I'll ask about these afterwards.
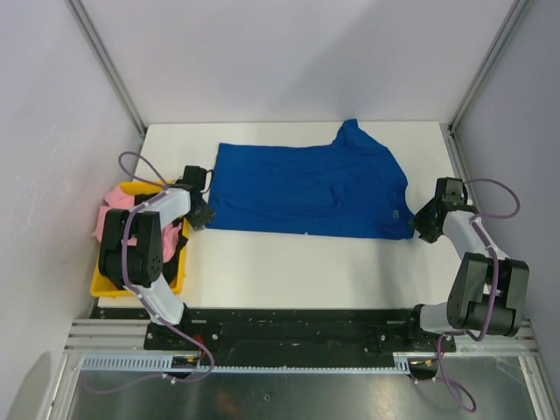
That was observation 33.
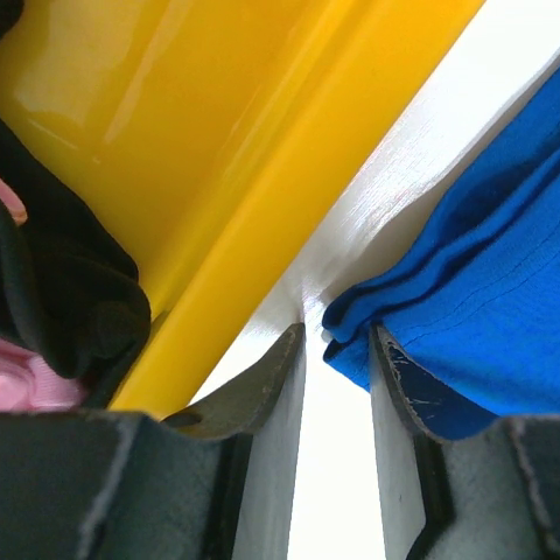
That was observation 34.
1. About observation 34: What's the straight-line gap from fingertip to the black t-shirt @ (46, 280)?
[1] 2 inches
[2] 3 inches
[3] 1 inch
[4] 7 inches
[2]
